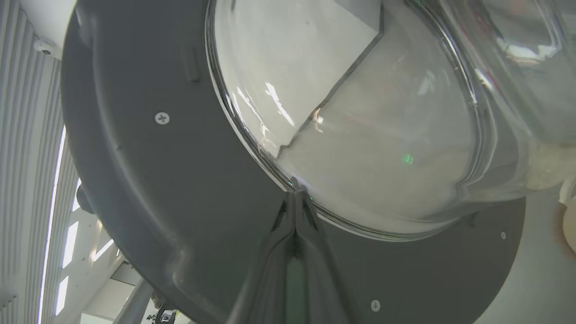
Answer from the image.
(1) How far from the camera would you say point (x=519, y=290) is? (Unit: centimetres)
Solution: 33.8
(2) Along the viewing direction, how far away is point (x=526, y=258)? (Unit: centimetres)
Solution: 35.2
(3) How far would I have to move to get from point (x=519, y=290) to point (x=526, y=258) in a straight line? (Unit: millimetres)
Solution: 56
